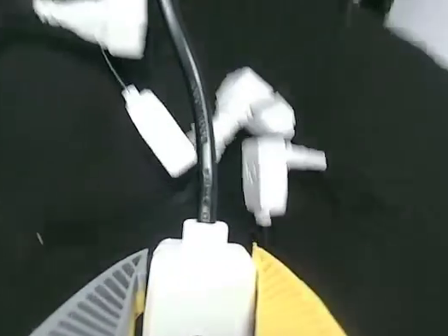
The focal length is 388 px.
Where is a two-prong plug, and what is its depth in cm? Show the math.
Pixel: (267, 175)
Opposite edges: (283, 139), (283, 214)
Size in the image = 214 - 139 = 75 px
Physical size: about 5.4 cm
Depth = focal length * physical size / size in the image = 388 * 5.4 / 75 = 27.9 cm
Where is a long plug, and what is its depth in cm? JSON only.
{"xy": [161, 139], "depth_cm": 24.5}
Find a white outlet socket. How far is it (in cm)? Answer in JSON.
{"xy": [198, 328], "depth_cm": 10.8}
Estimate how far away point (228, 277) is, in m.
0.11
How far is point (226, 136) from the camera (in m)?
0.26
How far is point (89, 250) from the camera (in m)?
0.25
